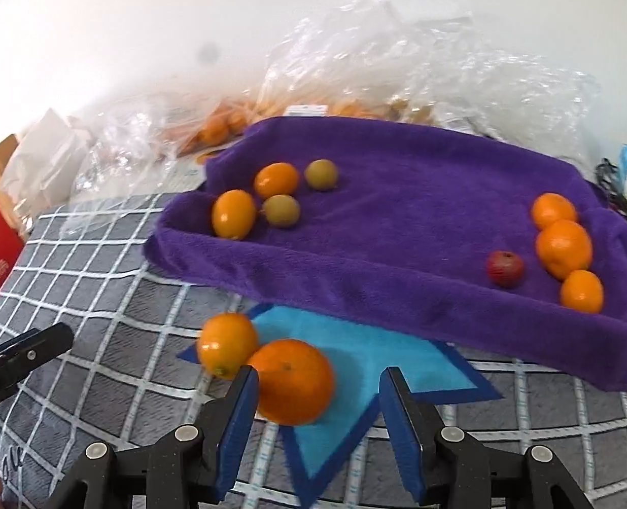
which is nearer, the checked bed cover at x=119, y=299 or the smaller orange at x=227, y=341 smaller orange
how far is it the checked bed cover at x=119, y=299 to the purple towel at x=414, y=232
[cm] 21.5
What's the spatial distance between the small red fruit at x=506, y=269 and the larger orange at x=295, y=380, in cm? 13.7
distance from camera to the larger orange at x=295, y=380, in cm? 12.0
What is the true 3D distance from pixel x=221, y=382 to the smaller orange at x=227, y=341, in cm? 2.8
